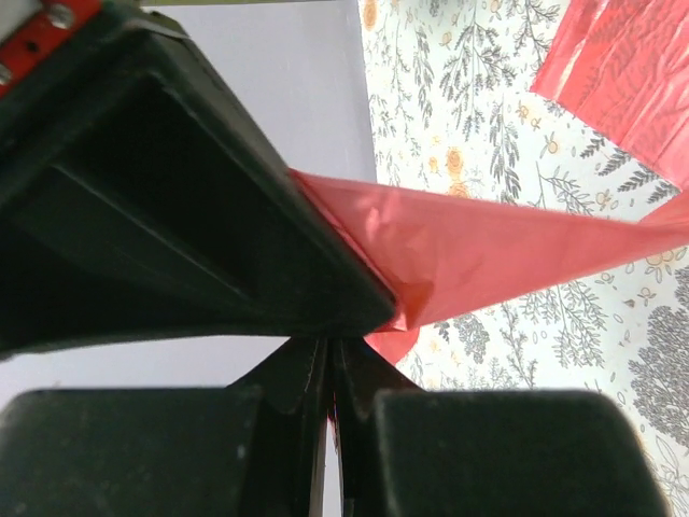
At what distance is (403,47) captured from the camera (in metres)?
0.487

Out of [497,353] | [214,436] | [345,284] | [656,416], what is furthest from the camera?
[497,353]

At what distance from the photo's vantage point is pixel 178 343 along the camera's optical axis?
0.556 meters

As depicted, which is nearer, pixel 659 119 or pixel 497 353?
pixel 659 119

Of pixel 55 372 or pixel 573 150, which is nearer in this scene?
pixel 573 150

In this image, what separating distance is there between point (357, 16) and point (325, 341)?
1.951 feet

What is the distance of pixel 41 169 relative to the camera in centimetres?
6.3

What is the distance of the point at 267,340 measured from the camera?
592 mm

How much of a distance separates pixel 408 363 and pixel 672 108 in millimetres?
445

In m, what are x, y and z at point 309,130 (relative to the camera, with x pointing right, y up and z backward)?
(-0.037, 0.184, -0.591)

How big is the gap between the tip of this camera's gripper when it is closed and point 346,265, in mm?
54

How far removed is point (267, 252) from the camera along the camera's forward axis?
9.0 cm

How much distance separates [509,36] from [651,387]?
0.286m

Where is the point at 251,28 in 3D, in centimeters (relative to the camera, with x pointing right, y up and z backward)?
(-11.3, 31.2, -55.9)

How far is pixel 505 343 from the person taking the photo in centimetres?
41.0

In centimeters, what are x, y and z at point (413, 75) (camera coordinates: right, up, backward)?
(8.9, 21.2, -47.8)

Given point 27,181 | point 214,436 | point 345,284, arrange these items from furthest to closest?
1. point 345,284
2. point 27,181
3. point 214,436

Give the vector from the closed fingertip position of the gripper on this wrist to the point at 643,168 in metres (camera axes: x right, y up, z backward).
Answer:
(0.196, 0.077, -0.115)

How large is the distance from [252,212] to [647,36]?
0.290 metres

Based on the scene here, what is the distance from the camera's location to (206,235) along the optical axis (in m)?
0.084

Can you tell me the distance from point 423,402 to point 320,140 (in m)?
0.592

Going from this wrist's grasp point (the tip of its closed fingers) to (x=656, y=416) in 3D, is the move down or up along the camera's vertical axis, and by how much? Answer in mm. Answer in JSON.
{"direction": "down", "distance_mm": 86}

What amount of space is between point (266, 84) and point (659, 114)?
0.456 m

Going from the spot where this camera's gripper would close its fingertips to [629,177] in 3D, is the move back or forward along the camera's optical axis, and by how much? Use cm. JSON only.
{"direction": "forward", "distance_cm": 12.4}

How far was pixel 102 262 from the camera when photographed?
0.268 feet

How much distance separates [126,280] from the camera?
86 mm

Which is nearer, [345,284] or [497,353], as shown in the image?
[345,284]
